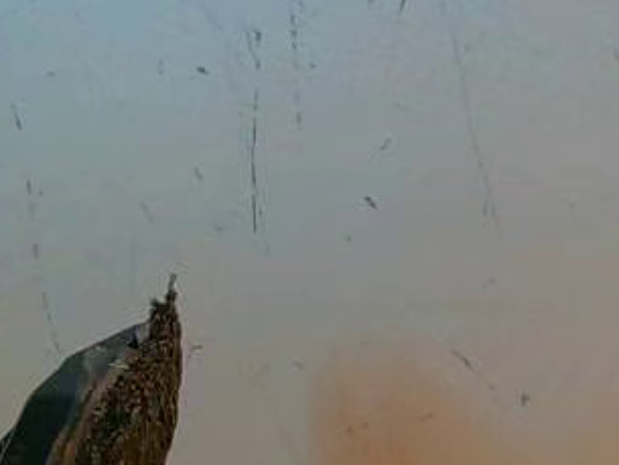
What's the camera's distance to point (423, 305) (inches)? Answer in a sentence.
Point (423, 305) is at a depth of 6.4 inches.
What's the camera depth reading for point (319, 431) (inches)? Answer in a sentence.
Point (319, 431) sits 6.9 inches from the camera.
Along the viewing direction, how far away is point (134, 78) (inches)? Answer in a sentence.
Along the camera's viewing axis, point (134, 78) is 6.5 inches out.
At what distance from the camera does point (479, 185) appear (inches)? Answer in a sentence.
The distance between the camera and point (479, 185) comes out to 6.1 inches.
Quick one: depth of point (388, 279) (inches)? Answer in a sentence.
In this image, the depth of point (388, 279) is roughly 6.4 inches.
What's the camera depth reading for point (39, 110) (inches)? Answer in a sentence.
Relative to the camera, point (39, 110) sits at a depth of 6.8 inches.
